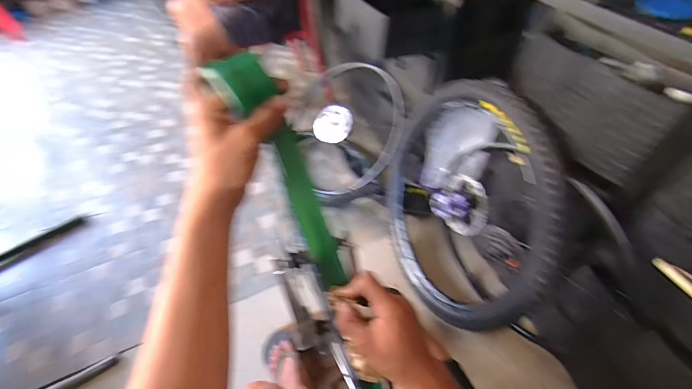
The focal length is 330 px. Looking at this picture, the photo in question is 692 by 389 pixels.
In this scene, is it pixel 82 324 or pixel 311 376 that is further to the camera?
pixel 82 324

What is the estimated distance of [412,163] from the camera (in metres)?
1.204

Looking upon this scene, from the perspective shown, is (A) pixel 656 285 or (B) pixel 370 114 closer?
(A) pixel 656 285

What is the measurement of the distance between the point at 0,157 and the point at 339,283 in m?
2.474

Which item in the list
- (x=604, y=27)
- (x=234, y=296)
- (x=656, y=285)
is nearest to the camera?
(x=604, y=27)

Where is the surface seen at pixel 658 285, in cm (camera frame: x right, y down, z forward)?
(58.7, 17.1, 61.8)

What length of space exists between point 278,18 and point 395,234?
3.650ft

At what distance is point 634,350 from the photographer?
72.5 centimetres

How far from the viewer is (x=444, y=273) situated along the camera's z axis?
3.973 ft

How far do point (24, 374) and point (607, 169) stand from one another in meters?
1.701

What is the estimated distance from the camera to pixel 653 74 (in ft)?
1.691

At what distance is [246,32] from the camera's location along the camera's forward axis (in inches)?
55.07

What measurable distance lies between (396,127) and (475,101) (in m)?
0.473

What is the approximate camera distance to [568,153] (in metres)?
0.696

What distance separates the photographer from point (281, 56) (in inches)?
85.95

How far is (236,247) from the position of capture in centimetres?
122.2

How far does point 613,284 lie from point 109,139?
2.367 meters

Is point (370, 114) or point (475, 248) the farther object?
point (370, 114)

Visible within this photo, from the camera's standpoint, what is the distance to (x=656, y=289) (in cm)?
62.3

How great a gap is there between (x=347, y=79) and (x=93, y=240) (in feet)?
4.676

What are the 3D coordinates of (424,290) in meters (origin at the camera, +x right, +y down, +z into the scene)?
(0.262, 0.322, 1.096)

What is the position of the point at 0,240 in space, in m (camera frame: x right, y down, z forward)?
(-1.832, 0.243, 1.744)

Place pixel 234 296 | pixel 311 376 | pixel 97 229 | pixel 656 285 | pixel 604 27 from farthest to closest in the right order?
pixel 97 229
pixel 234 296
pixel 311 376
pixel 656 285
pixel 604 27
